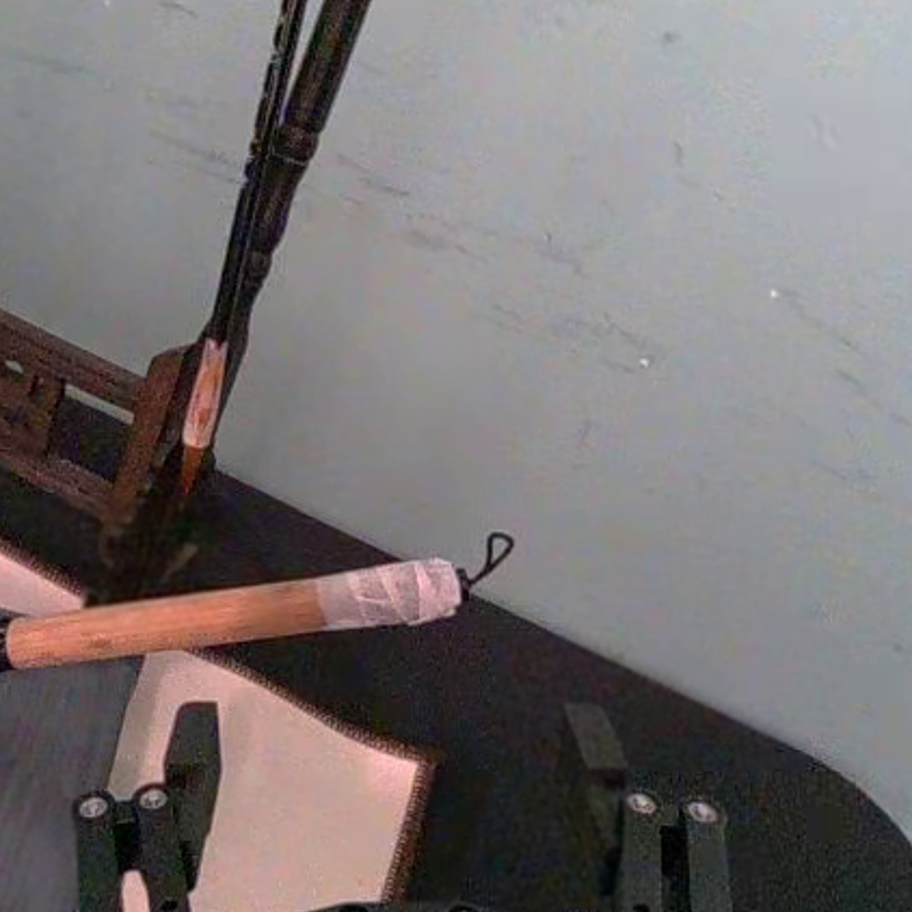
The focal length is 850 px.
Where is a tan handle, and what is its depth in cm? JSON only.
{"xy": [411, 591], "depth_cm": 20.5}
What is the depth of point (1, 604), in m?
0.341
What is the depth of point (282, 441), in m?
0.486
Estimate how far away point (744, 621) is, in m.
0.451
